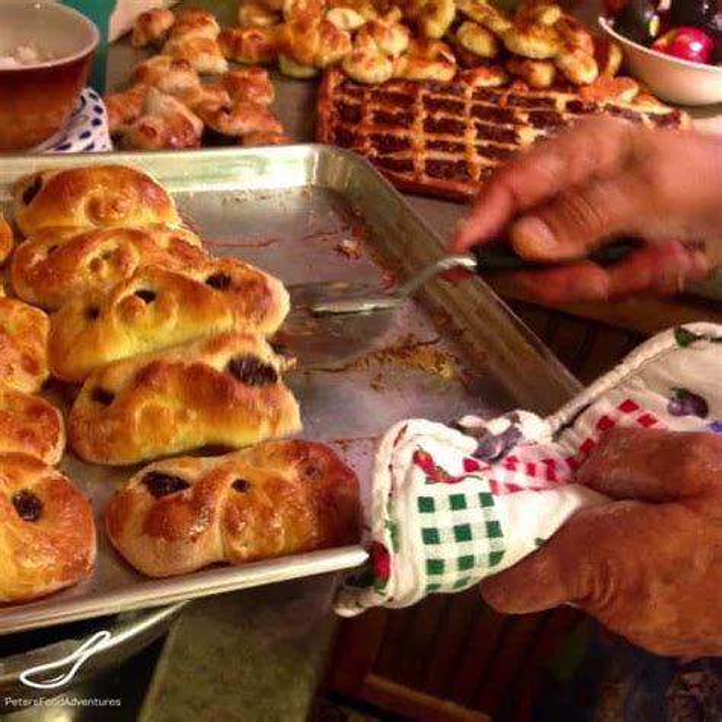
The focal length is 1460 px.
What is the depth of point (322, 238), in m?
1.034
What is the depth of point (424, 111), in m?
1.283
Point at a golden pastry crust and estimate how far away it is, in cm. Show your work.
Location: (233, 507)
Opposite edges: (105, 526), (355, 489)
Size in the image = √((355 − 105)² + (526 − 489)²) = 253 px
Physical size ≈ 13.5 cm
Distance from the camera = focal length × physical size ÷ size in the image = 1460 × 13.5 ÷ 253 = 77.9 cm
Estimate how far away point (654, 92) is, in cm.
143.8
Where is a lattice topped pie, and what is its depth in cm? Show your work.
Location: (463, 124)
Opposite edges: (317, 133), (680, 111)
Size in the image = √((680 − 317)² + (133 − 111)²) = 364 px
Physical size ≈ 31.5 cm
Distance from the camera = focal length × physical size ÷ size in the image = 1460 × 31.5 ÷ 364 = 126.3 cm
